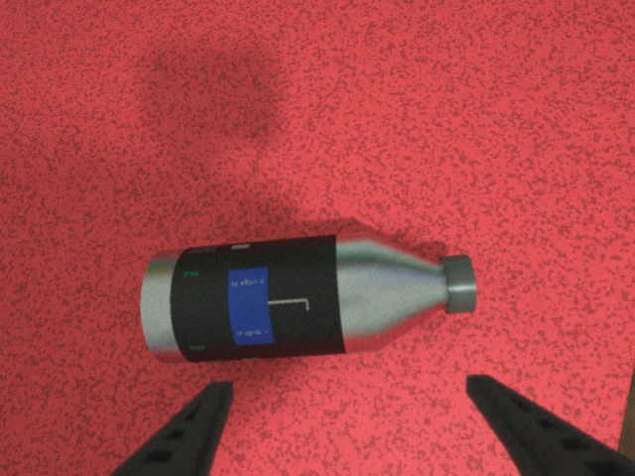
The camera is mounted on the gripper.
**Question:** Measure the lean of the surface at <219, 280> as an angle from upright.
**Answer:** 83 degrees

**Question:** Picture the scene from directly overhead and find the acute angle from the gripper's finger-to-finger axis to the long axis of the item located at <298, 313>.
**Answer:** 1 degree

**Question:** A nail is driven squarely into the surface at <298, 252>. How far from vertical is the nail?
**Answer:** 30 degrees

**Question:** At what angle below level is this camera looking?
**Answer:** 68 degrees

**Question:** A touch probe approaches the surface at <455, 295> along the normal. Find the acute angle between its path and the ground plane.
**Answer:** 56 degrees

